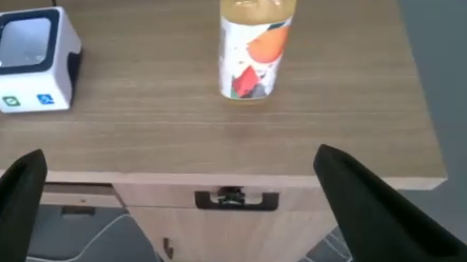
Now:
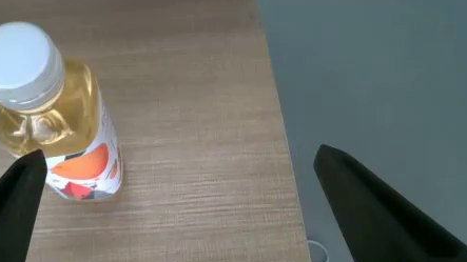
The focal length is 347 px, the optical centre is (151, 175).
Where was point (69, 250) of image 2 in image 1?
[225, 138]
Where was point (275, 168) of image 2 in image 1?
[405, 88]
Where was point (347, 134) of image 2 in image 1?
[439, 136]
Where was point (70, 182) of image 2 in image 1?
[249, 66]
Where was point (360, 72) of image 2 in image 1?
[456, 77]
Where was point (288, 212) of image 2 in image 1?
[418, 120]
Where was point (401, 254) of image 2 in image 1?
on the gripper
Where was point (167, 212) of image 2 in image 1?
[308, 115]
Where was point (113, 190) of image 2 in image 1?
[268, 91]
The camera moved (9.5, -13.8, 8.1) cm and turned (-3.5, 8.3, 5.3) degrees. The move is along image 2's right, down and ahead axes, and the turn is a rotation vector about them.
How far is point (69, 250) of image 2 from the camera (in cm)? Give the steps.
Same point in image 1: (225, 138)
Lens distortion: small
Without the rotation = (225, 138) rotated by (3.5, -8.3, -5.3) degrees = (170, 113)
Disparity in y = 113 - 250 = -137 px
Pixels from centre = 113 - 175 = -62 px
Depth = (focal length × move down - pixels from centre × move ahead) / disparity = (347 × (-13.8) - (-62) × 8.1) / (-137) = (-4788.6 - (-502.2)) / (-137) = -4286.4 / (-137) = 31.3 cm
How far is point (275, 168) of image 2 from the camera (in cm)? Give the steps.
Same point in image 1: (405, 88)
Lens distortion: small
Without the rotation = (405, 88) rotated by (3.5, -8.3, -5.3) degrees = (329, 54)
Disparity in y = 54 - 168 = -114 px
Pixels from centre = 54 - 175 = -121 px
Depth = (focal length × move down - pixels from centre × move ahead) / disparity = (347 × (-13.8) - (-121) × 8.1) / (-114) = (-4788.6 - (-980.1)) / (-114) = -3808.5 / (-114) = 33.4 cm
